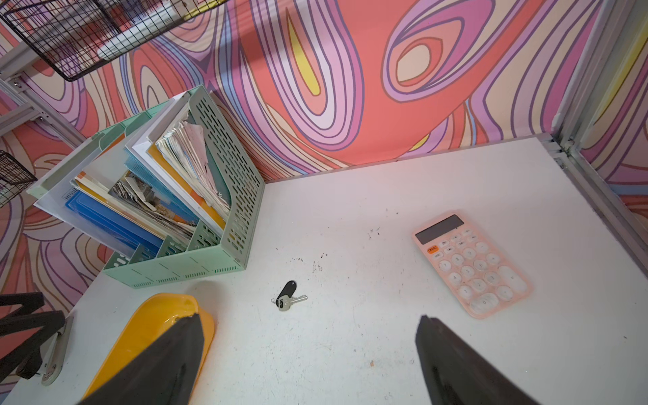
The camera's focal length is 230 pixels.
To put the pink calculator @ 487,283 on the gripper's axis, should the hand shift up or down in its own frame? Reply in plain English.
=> In the tool frame, the vertical direction toward the pink calculator @ 487,283 is down.
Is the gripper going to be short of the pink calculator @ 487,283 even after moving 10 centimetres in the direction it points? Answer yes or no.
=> Yes
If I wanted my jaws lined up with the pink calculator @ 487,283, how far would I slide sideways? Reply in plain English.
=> I need to move sideways to line up with the pink calculator @ 487,283, and the move is 23.9 centimetres right.
